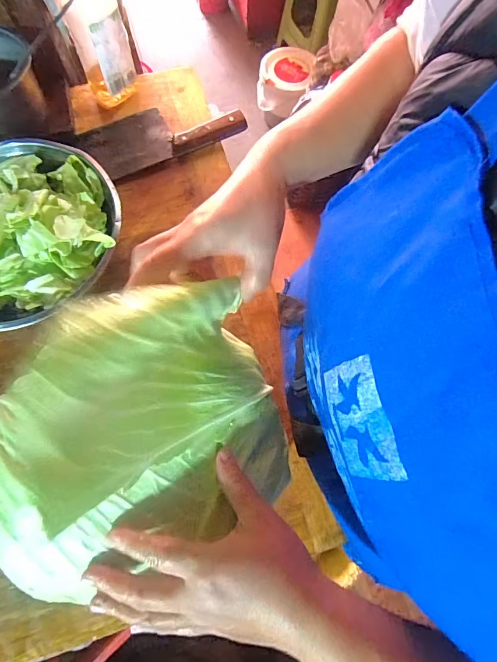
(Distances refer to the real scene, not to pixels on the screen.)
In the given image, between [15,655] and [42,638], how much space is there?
24 millimetres

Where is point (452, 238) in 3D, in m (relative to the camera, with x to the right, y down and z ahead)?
(0.088, -0.042, 0.161)

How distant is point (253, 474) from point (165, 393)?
10.1cm

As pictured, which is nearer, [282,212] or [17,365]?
[282,212]

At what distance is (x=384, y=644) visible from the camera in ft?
0.857

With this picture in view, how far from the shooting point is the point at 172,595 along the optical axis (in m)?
0.296

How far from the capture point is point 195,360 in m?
0.348

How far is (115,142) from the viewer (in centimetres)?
51.1

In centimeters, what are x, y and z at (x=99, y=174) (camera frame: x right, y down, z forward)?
(-18.5, -19.7, 44.6)

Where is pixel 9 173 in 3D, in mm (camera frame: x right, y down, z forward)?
(-288, -193, 432)

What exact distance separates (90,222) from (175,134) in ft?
0.610

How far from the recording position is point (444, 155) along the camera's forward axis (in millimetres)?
167

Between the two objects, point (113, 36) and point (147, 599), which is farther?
point (113, 36)

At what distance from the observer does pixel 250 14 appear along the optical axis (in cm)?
151.7

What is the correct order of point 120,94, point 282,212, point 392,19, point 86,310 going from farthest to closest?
point 392,19
point 120,94
point 282,212
point 86,310

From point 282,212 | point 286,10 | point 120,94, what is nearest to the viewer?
point 282,212

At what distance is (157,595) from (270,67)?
5.142 feet

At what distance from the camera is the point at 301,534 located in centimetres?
41.6

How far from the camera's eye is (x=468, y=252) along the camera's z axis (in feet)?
0.507

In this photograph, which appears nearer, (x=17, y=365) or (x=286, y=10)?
(x=17, y=365)

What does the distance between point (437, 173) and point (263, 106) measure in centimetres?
149.3

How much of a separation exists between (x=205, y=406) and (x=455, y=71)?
284mm

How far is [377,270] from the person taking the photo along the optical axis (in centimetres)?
19.7
